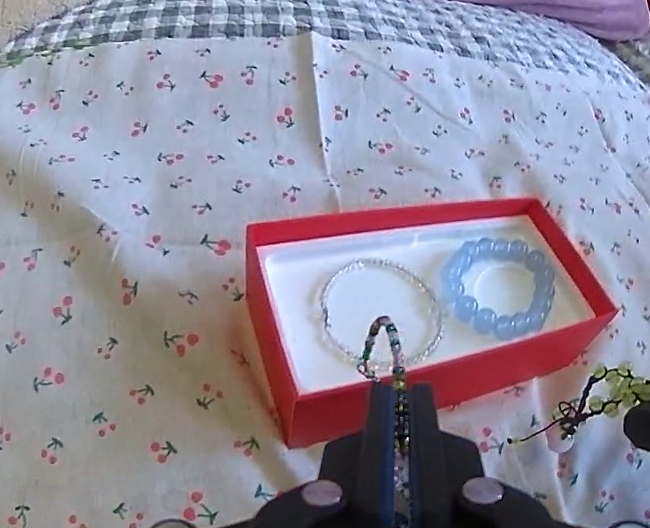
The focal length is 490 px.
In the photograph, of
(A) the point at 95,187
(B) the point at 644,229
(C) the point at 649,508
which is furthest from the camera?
(B) the point at 644,229

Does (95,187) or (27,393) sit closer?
(27,393)

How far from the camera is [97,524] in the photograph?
0.179 meters

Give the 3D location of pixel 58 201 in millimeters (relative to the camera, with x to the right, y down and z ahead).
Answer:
(-167, -39, 269)

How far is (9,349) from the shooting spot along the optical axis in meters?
0.223

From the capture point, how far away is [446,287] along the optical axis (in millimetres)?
243

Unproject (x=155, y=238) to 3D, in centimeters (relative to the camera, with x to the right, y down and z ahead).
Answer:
(-10.0, -1.5, 27.4)

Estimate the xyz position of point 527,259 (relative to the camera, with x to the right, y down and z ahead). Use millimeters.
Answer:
(115, -3, 261)

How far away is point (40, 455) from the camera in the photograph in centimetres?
19.3

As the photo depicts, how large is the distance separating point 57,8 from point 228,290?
366mm

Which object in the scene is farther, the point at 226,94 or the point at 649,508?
the point at 226,94

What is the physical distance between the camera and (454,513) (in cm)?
7.2

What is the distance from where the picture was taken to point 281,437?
21.5 centimetres

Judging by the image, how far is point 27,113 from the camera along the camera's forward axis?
0.318m

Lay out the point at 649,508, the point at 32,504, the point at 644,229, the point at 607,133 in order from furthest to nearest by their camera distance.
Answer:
the point at 607,133 → the point at 644,229 → the point at 649,508 → the point at 32,504

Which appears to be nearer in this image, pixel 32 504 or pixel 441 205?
pixel 32 504

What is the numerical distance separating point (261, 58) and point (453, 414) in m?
0.294

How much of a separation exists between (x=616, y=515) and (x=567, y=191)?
0.246m

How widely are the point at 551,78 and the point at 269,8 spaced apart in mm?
288

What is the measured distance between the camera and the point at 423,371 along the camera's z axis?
0.190m

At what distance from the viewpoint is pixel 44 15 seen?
1.231 feet

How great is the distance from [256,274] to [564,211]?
9.50 inches

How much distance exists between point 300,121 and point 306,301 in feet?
0.577
